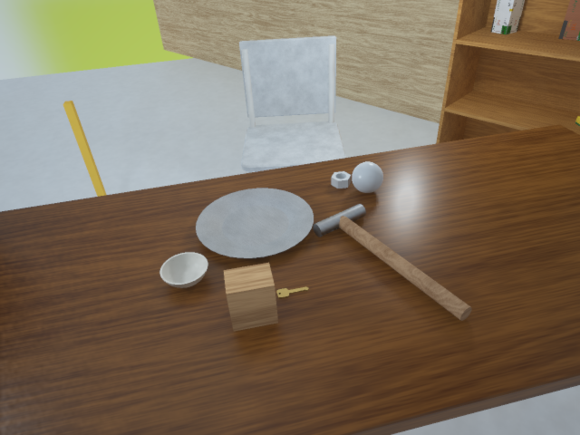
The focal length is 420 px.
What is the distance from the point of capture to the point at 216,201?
89.6 centimetres

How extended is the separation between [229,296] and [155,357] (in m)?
0.140

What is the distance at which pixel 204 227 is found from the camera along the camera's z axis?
827 mm

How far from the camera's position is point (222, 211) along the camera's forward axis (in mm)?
876

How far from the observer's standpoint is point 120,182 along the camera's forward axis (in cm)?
260.4

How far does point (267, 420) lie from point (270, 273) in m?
0.195

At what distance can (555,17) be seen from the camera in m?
1.630

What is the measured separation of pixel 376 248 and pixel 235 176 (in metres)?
0.421

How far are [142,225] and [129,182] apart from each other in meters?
1.876

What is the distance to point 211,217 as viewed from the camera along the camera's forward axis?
856 mm

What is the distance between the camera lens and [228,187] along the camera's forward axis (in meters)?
0.972

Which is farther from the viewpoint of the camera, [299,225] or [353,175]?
[353,175]

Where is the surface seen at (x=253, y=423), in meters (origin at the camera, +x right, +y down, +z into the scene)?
(-0.045, 0.252, 0.518)

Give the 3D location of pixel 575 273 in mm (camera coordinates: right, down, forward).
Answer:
(469, 91, 695)

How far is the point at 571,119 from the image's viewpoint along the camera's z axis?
1.677m

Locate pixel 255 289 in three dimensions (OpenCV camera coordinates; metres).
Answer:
(-0.049, 0.101, 0.594)

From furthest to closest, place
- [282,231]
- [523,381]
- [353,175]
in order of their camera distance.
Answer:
[353,175], [282,231], [523,381]

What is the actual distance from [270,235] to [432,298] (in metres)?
0.316

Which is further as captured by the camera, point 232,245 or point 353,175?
point 353,175

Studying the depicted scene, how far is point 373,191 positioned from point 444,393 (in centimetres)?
46.4

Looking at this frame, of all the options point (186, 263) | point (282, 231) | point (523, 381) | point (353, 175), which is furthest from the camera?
point (353, 175)

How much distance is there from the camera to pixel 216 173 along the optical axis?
2.635 meters
